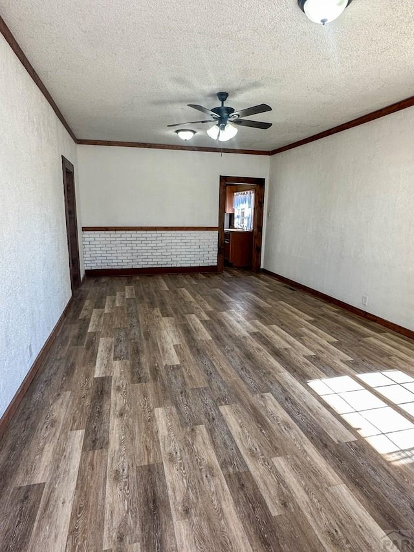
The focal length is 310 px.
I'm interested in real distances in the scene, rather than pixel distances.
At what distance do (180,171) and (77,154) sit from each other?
2020mm

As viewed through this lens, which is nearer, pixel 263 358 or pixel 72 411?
pixel 72 411

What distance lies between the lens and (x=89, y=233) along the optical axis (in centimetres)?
638

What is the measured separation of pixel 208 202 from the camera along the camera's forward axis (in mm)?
6887

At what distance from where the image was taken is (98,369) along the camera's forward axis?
2.80 metres

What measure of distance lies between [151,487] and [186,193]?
5.86m

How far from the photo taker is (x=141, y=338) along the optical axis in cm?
348

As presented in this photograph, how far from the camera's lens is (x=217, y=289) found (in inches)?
225

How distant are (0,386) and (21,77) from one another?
245 centimetres

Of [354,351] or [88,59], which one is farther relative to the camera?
[354,351]

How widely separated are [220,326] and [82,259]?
11.9 feet

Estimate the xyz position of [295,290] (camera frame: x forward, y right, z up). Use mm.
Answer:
(5727, 1643, -275)

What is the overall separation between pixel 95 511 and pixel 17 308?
4.88 feet

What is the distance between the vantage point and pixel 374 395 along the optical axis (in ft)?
8.14

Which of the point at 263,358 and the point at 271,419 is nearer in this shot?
the point at 271,419

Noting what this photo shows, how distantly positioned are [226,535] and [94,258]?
19.2 ft

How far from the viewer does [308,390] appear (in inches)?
100

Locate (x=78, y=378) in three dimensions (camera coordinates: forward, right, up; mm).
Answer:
(2662, -1102, -878)

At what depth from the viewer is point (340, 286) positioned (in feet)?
15.7

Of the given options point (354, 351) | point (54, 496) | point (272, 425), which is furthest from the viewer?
point (354, 351)

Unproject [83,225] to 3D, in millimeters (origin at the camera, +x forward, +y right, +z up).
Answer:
(6301, -2504, 1025)

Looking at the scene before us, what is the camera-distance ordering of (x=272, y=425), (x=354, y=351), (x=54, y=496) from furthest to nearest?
(x=354, y=351), (x=272, y=425), (x=54, y=496)

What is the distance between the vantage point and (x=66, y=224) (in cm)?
454
